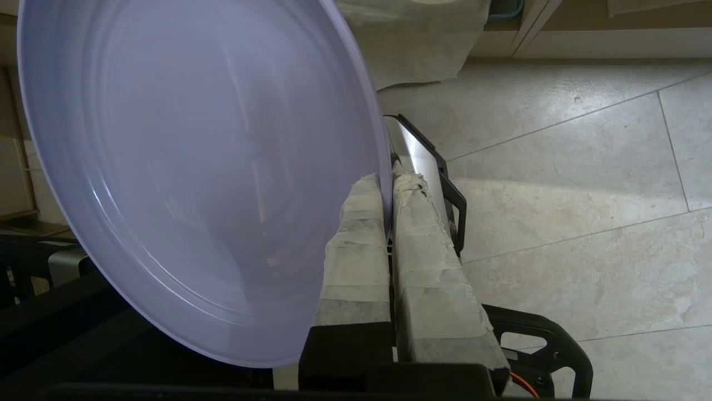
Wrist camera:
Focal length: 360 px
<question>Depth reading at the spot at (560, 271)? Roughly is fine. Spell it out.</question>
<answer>one hundred ten centimetres</answer>
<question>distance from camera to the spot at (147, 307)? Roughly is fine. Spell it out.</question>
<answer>twenty centimetres</answer>
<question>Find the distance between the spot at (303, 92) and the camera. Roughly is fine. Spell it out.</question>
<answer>fifteen centimetres</answer>
